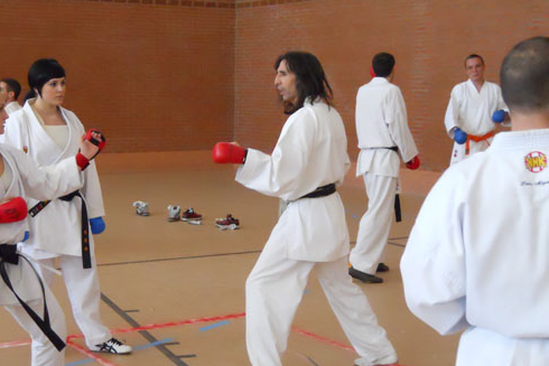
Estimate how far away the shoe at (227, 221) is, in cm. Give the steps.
Edges: (215, 222), (239, 221)
True size parallel to the image plane ≈ 27.5 cm
Apparent size = √((239 − 215)² + (222 − 221)²) = 24 px
Focal length ≈ 950 px
Distance = focal length × true size ÷ apparent size = 950 × 27.5 ÷ 24 = 1088.5 cm
